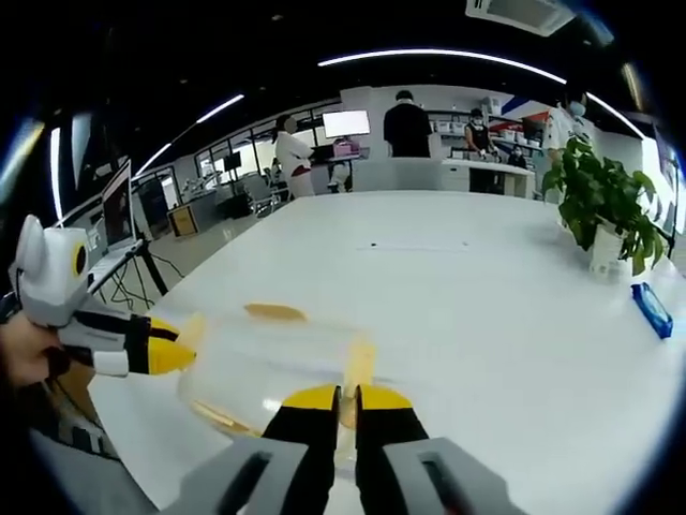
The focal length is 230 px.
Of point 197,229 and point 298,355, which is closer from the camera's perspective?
point 298,355

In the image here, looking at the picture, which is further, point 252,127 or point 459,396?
point 252,127

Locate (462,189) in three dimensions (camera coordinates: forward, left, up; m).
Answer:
(2.244, -1.379, 0.988)

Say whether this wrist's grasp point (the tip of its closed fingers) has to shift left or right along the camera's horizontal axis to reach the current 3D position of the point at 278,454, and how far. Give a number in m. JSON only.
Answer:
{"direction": "left", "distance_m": 0.031}

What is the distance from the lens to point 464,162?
2211 mm

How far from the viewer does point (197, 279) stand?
50.3 centimetres

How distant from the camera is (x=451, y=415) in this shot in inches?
6.57

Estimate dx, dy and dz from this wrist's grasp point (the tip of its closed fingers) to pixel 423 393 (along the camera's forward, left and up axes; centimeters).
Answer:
(6.9, -7.0, -6.6)

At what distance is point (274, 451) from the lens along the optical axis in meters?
0.051

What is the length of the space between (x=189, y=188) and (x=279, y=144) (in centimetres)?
340.4

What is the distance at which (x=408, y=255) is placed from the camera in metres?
0.445

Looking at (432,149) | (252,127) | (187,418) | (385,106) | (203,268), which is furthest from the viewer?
(252,127)

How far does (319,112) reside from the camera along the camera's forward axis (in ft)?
12.864

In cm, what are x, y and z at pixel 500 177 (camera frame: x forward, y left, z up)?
(247.5, -225.2, 139.6)

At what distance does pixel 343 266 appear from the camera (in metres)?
0.443

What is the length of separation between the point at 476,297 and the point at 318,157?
12.925 feet

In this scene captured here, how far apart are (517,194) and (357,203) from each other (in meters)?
2.573

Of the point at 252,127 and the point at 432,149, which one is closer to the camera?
the point at 432,149

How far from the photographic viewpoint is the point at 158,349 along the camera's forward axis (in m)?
0.128

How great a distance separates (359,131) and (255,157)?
3264mm

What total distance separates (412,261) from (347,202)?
578 millimetres

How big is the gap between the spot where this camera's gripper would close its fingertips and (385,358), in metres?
0.130

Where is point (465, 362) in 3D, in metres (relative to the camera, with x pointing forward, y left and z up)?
(0.217, -0.138, -0.100)

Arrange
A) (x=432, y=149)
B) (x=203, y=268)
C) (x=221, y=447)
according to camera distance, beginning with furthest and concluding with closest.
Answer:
(x=432, y=149) → (x=203, y=268) → (x=221, y=447)

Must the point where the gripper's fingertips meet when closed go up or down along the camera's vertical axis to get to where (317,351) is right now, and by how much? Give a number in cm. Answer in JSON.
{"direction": "down", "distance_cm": 3.4}

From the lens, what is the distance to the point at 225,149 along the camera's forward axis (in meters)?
4.532

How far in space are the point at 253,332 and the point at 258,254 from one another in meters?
0.307
